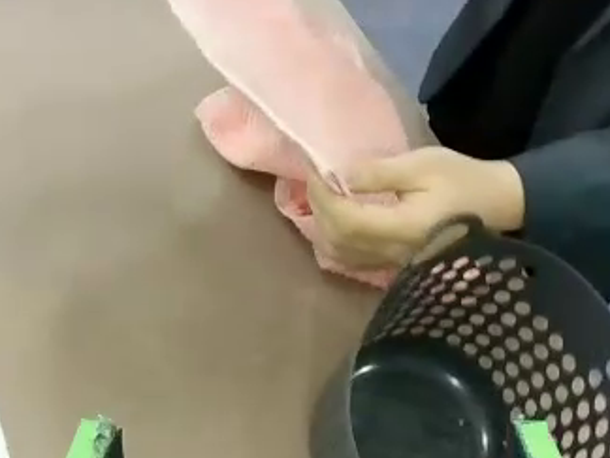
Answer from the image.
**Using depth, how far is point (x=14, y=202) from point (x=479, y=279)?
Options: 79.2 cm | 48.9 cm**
48.9 cm

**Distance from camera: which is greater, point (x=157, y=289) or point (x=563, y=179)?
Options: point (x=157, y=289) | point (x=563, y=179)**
point (x=157, y=289)

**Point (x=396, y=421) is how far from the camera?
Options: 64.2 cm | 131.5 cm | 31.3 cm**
64.2 cm

